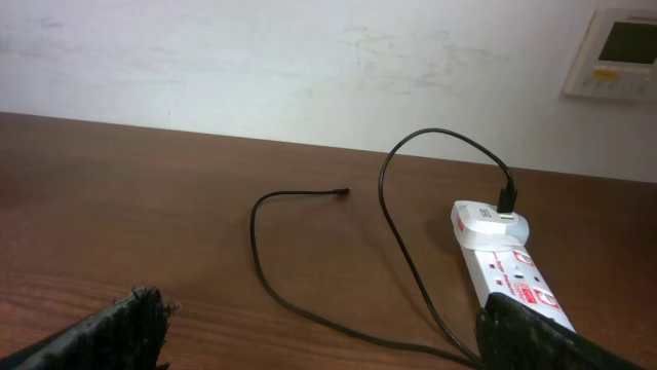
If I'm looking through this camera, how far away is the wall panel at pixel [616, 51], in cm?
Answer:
50.2 cm
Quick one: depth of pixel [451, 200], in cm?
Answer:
48.9 cm
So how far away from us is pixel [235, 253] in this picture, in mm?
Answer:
360 mm
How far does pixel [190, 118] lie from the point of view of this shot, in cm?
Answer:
63.6 cm
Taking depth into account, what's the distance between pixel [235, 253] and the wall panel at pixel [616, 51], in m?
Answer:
0.623 m
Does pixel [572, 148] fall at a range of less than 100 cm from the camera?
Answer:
yes
